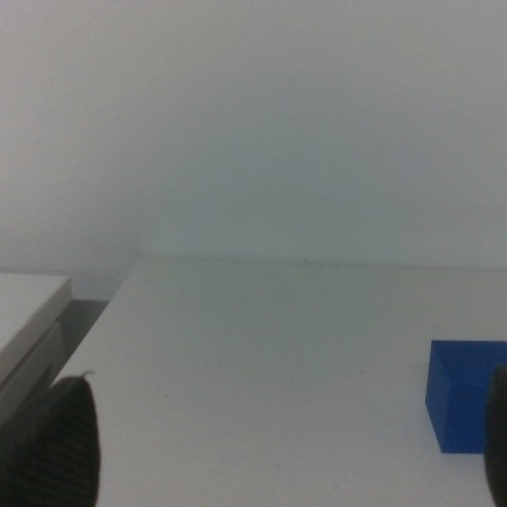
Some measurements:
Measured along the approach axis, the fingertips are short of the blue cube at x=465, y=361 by 25.1cm.
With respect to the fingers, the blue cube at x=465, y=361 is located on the right.
